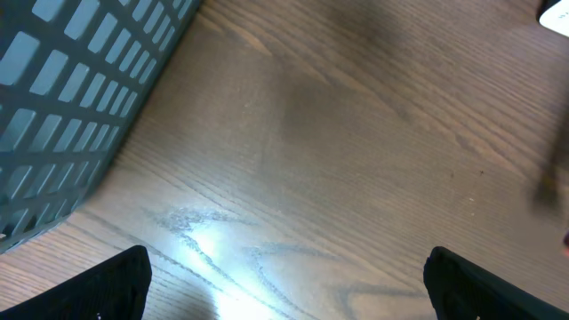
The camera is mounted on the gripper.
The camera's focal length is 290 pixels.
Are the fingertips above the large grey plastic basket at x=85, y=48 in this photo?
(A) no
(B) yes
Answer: A
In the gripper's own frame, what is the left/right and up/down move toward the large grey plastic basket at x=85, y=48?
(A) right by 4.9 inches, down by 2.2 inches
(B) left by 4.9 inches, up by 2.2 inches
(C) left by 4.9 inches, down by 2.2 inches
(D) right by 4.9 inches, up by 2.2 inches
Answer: B
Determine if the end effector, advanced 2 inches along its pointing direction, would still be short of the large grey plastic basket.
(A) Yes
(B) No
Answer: A
